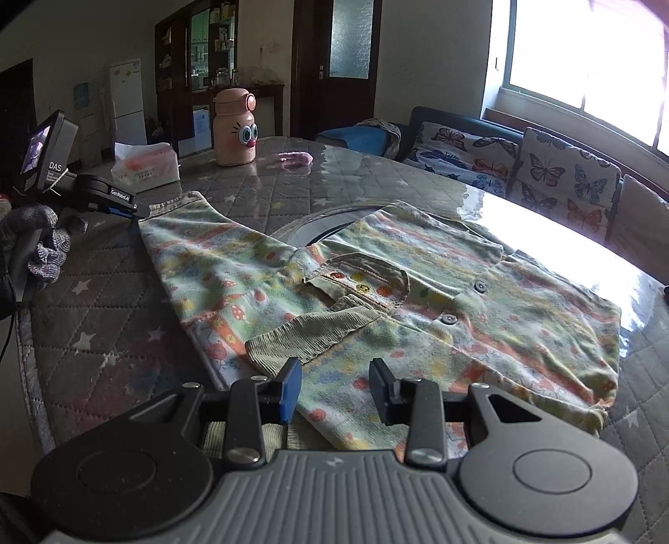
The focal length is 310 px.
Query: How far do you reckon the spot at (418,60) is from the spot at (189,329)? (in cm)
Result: Around 218.2 centimeters
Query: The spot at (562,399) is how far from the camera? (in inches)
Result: Around 6.7 inches
